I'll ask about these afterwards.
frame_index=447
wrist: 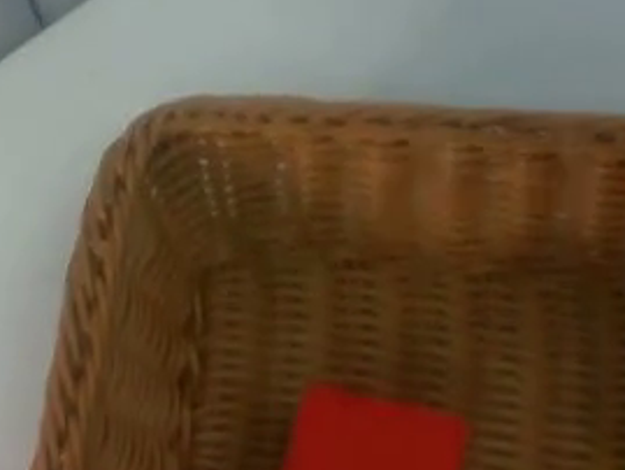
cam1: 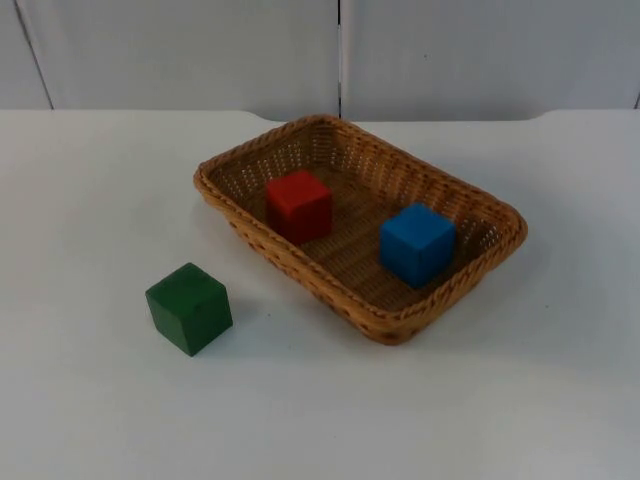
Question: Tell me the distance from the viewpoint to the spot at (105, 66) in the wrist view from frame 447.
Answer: 55.0 centimeters

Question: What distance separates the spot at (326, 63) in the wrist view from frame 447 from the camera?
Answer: 54.4 centimeters

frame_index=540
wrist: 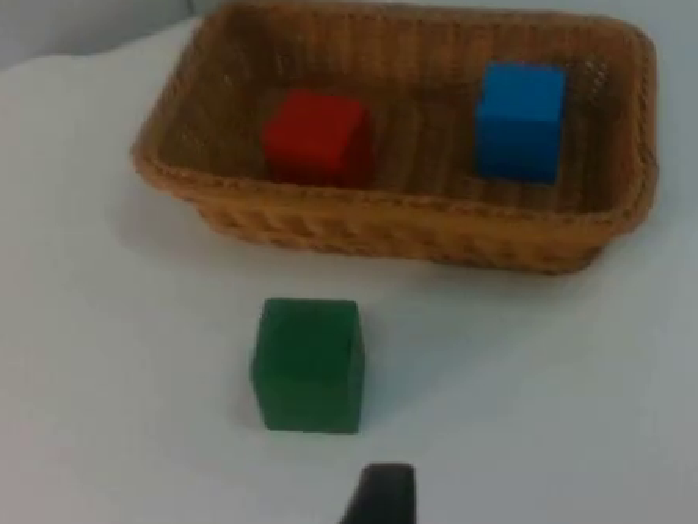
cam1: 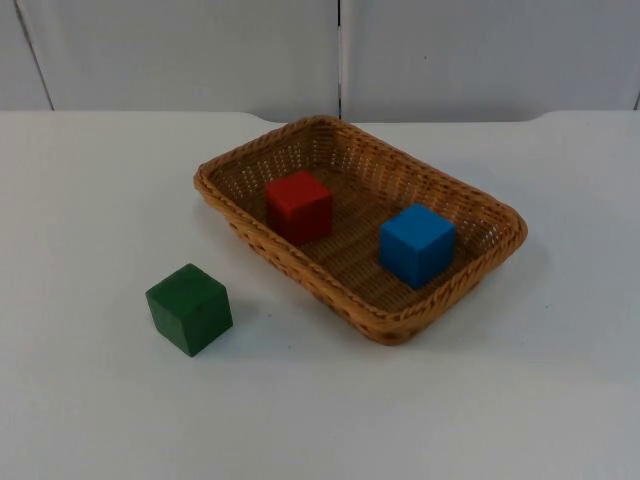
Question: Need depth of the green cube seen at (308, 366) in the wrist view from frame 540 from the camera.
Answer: 46.3 centimeters

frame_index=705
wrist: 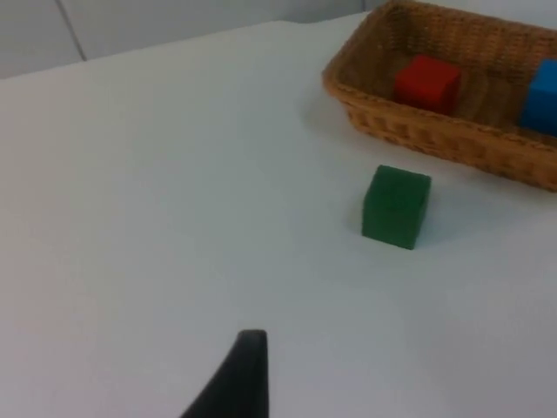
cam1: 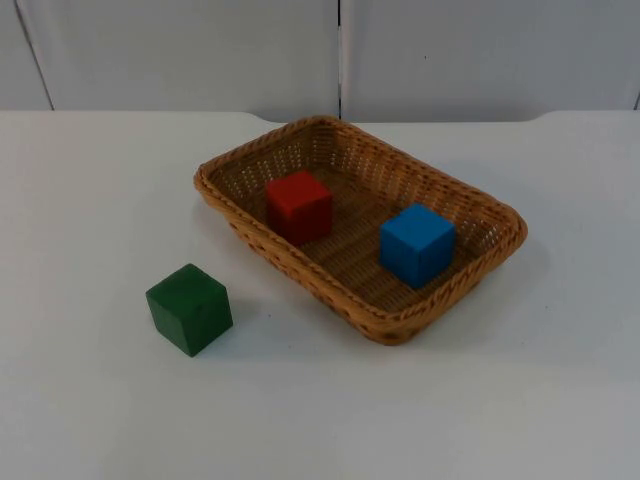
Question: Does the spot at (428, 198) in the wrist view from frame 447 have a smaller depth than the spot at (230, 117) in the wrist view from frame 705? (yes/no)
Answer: yes

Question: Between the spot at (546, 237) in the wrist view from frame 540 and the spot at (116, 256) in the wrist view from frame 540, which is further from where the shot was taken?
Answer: the spot at (116, 256) in the wrist view from frame 540

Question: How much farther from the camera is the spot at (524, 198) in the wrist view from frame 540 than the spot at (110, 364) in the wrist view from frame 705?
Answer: 15.6 centimeters

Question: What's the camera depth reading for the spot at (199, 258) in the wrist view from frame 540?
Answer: 59.0 centimeters

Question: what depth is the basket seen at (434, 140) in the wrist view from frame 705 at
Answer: 52.5 centimeters

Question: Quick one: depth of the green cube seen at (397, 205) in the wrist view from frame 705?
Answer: 45.2 centimeters

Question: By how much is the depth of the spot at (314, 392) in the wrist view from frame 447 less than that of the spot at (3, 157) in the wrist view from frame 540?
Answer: 24.8 centimeters

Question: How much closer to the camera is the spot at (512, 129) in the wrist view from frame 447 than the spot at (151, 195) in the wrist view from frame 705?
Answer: 9.4 centimeters

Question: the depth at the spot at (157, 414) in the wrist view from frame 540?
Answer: 51.4 centimeters

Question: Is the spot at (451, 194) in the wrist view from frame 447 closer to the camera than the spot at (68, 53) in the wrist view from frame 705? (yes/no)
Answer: yes

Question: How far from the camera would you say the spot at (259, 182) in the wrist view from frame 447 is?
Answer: 48.0 centimeters

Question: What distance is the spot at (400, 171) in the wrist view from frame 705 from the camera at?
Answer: 47.7 centimeters

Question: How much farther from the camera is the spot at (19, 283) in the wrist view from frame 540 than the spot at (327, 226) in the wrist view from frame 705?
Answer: 8.3 centimeters

